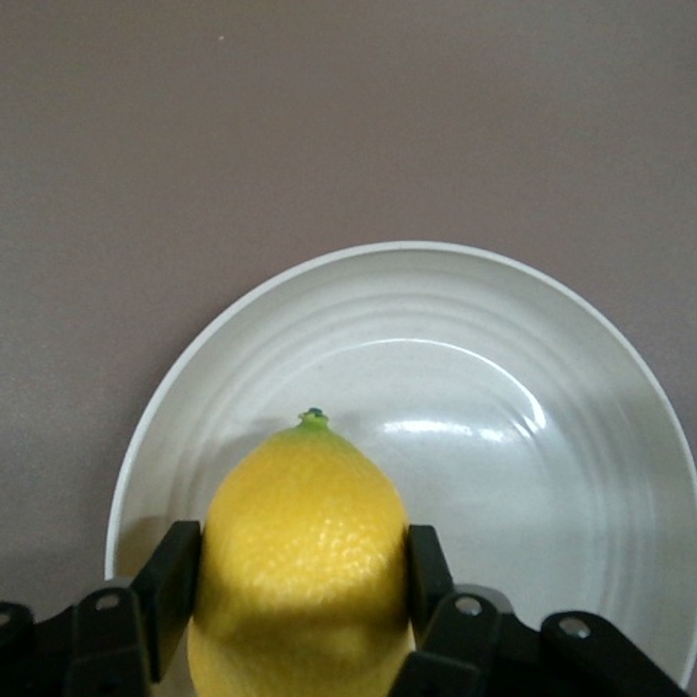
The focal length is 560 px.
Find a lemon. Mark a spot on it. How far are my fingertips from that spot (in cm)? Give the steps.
Where the fingertips would meet: pixel (303, 567), depth ≈ 16.4 cm
Lemon: pixel (304, 559), depth ≈ 13.1 cm
Ahead = object depth − fingertip depth = 13.1 − 16.4 = -3.3 cm
Right of the fingertips ≈ 0.2 cm
Down from the fingertips ≈ -1.5 cm
Straight-line distance = √(ahead² + right² + down²) = √((-3.3)² + 0.2² + (-1.5)²) = 3.6 cm
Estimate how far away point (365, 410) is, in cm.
19.6
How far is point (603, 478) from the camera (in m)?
0.206
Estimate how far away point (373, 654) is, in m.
0.130
